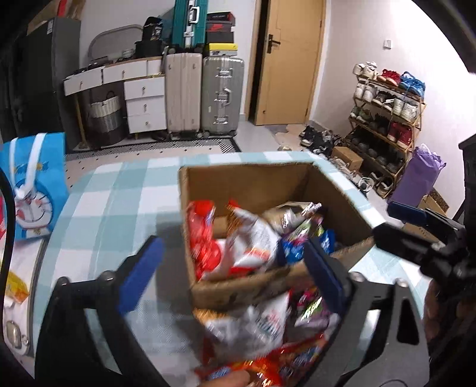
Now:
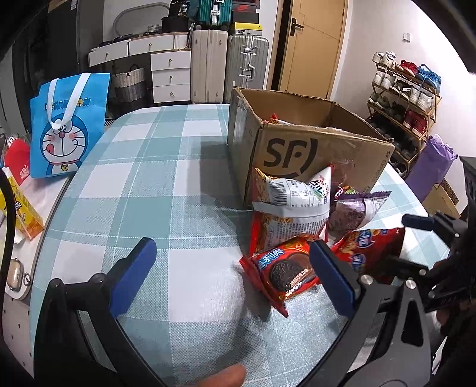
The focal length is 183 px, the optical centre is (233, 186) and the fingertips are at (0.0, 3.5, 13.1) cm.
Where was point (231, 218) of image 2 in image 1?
[185, 327]
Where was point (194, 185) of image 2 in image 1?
[149, 287]
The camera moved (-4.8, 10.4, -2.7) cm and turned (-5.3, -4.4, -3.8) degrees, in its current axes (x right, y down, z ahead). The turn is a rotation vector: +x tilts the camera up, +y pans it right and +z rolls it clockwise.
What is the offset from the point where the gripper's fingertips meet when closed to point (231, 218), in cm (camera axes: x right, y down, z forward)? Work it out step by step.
In image 1: (185, 327)
Lens distortion: too large to triangulate
Depth by eye: about 19.8 cm
Right of the camera = (x - centre x) * depth / focal length = (231 - 233) * 19.8 / 183 = -0.2 cm
Down from the camera = (y - centre y) * depth / focal length = (218 - 186) * 19.8 / 183 = 3.5 cm
Offset = (right, down, depth) - fingertips = (-0.2, 3.5, 19.8) - (0.0, 3.5, 13.1) = (-0.2, 0.0, 6.7) cm
Between the fingers? no
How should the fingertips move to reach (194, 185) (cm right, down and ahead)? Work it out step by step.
In image 1: (149, 287)
Lens distortion: too large to triangulate
Depth by eye: about 23.2 cm
Right of the camera: about -5.0 cm
Down from the camera: about -0.3 cm
Offset = (right, down, depth) - fingertips = (-5.0, -0.3, 23.2) - (0.0, 3.5, 13.1) = (-5.0, -3.8, 10.1) cm
Between the fingers? no
